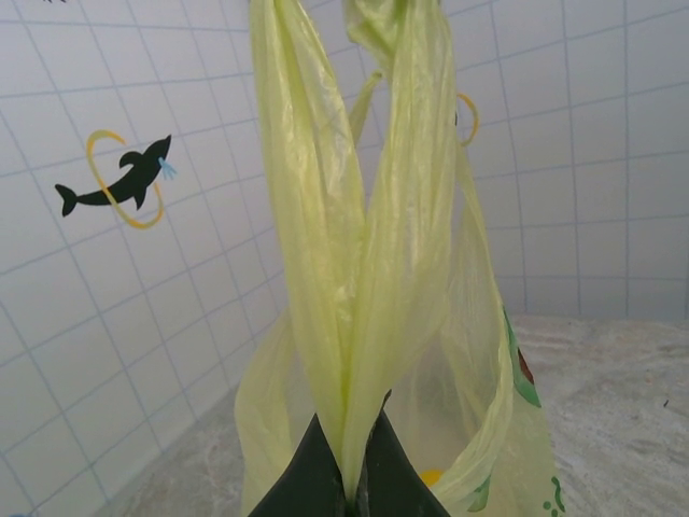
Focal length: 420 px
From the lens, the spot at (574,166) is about 59.5cm away.
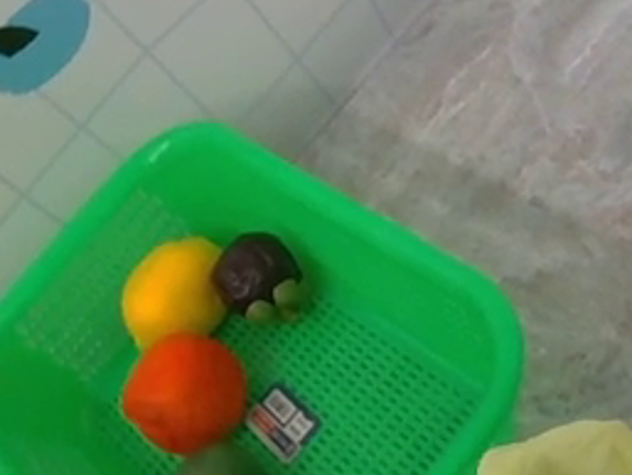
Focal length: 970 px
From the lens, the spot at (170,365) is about 62.2cm away.
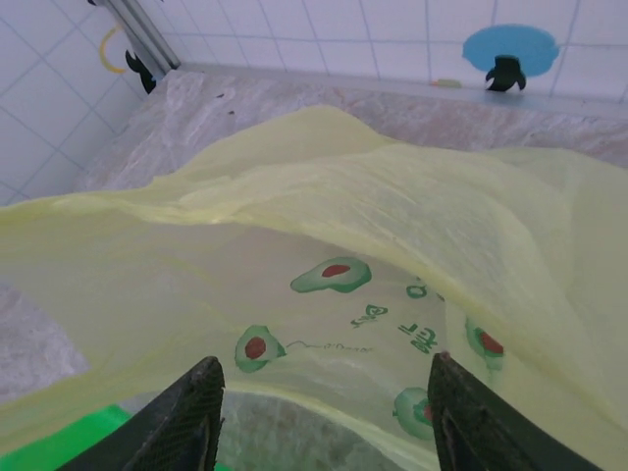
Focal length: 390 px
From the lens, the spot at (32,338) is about 43.8cm away.
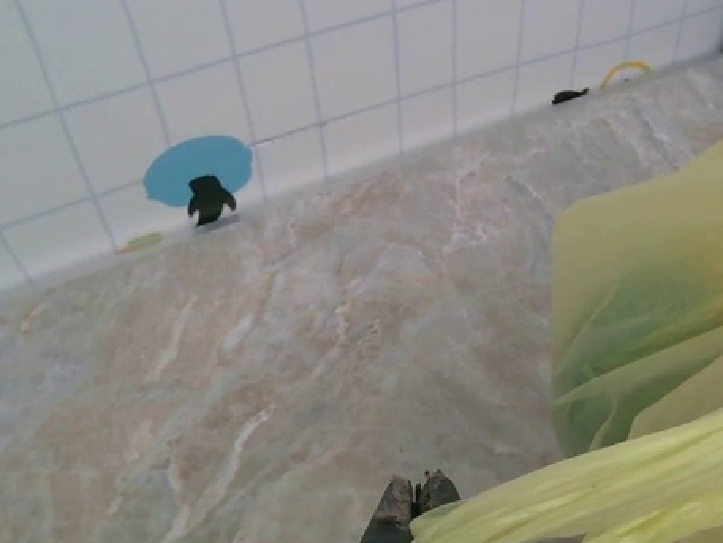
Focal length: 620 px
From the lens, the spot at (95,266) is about 49.0cm away.
